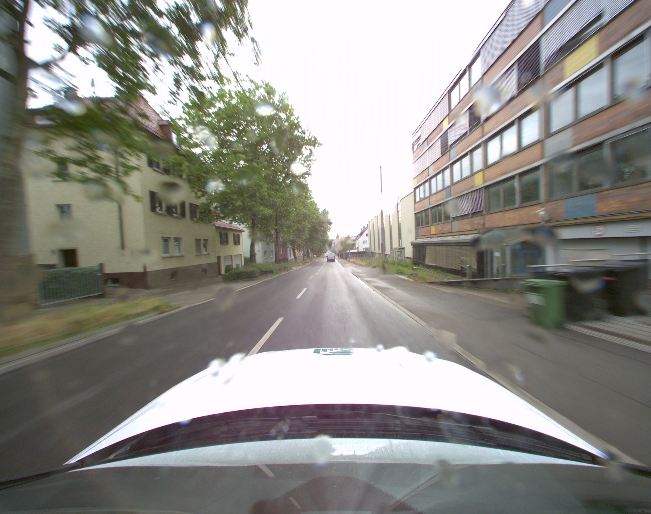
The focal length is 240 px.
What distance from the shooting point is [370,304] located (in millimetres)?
7943

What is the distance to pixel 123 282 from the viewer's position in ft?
50.0

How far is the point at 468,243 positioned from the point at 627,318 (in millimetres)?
15813

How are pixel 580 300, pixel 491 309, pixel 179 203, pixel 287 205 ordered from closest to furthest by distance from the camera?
pixel 580 300 → pixel 491 309 → pixel 179 203 → pixel 287 205

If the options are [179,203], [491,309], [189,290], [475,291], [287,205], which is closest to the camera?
[491,309]

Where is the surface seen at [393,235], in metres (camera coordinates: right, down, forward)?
(11.61, -3.67, 44.83)

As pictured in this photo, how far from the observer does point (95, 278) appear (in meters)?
12.2

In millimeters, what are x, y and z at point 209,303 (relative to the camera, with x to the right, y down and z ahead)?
(-4190, 1641, 8481)

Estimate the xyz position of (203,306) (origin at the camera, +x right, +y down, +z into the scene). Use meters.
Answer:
(-4.14, 1.65, 7.98)

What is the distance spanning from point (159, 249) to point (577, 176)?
78.4 feet

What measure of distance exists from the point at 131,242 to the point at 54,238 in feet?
15.6

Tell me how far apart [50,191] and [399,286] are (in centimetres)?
2144

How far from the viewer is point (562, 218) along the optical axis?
1214 centimetres

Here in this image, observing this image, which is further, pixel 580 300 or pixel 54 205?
pixel 54 205

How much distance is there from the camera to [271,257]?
4762cm

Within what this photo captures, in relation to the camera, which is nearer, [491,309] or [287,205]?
[491,309]

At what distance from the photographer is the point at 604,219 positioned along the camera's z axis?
10295 millimetres

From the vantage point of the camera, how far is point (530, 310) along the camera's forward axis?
4.96 metres

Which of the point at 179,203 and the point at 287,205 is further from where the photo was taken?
the point at 287,205

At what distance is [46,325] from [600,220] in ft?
59.4

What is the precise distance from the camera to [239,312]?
6.95m

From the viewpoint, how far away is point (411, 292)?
970cm

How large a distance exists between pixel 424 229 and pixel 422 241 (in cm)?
210
